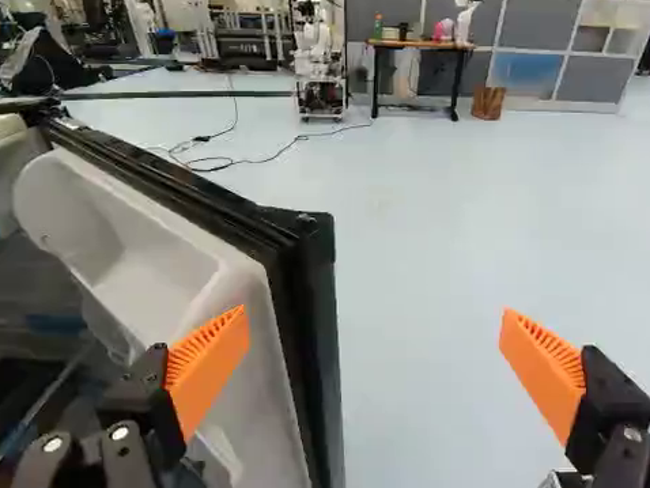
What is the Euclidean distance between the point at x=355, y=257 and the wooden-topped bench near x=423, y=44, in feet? 8.8 feet
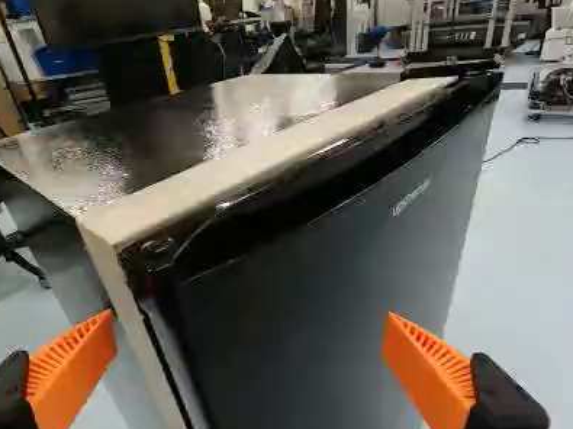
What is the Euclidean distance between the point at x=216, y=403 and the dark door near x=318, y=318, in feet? 0.3 feet
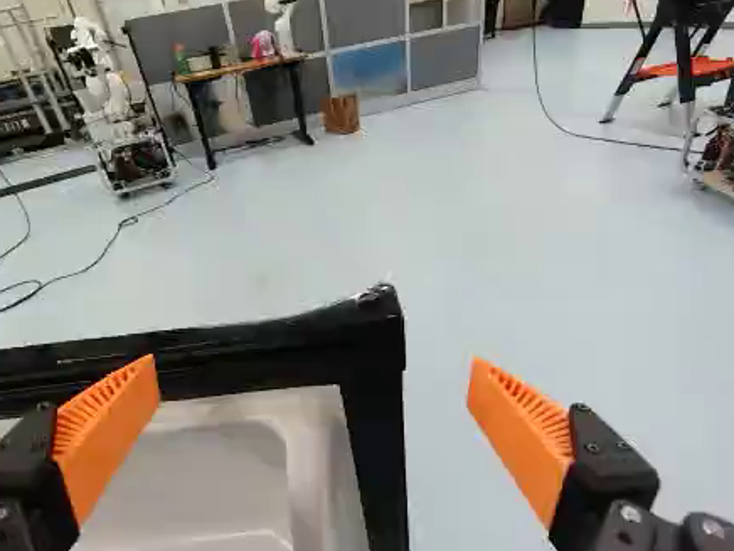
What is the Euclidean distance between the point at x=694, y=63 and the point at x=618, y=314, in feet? 8.2 feet
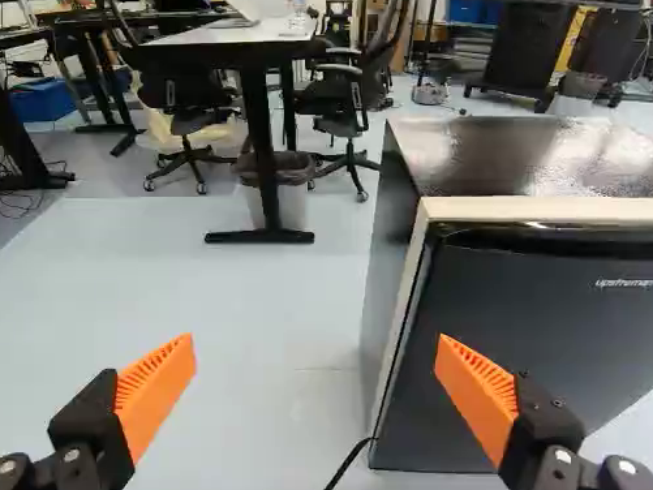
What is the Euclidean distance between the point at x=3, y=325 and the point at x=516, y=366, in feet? 5.9 feet
